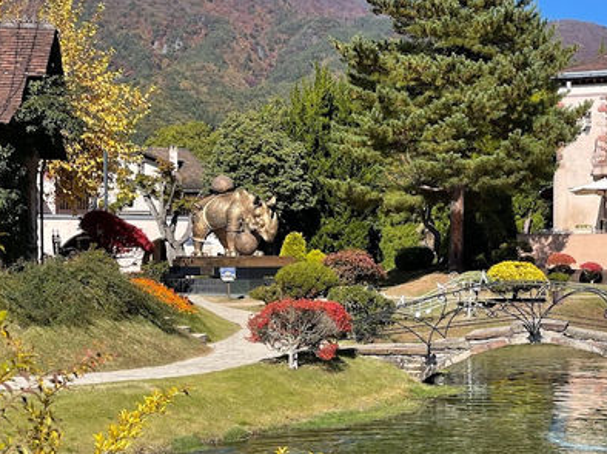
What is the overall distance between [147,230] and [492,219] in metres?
27.1

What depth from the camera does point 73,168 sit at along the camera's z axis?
47.1m

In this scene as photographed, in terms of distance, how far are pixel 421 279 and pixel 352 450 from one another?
28.7 meters

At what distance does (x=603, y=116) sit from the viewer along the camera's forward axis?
5363 centimetres

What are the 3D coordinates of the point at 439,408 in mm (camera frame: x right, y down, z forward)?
(3709, 4953, 26231)

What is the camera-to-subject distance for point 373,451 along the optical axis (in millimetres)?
20644

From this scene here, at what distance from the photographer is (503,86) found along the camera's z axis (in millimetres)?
43978

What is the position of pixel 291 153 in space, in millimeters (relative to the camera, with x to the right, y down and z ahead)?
(-662, -4363, 58363)

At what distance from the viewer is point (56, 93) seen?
3204cm

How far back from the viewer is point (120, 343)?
27.2 metres

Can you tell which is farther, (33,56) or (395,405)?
(33,56)

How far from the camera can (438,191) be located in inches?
1903

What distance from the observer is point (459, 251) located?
48129mm

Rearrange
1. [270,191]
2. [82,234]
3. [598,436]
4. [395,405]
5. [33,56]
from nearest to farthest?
[598,436] < [395,405] < [33,56] < [82,234] < [270,191]

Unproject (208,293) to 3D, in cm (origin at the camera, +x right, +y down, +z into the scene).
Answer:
(-467, 329, 4865)

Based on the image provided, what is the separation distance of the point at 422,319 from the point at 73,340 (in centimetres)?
1548

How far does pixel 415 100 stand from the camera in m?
46.2

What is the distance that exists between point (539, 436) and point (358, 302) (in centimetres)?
1426

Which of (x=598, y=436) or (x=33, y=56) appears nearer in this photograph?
(x=598, y=436)

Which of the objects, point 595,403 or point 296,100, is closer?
point 595,403

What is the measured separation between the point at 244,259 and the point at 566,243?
1640cm

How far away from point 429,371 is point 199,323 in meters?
8.12

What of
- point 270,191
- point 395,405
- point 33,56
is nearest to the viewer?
point 395,405
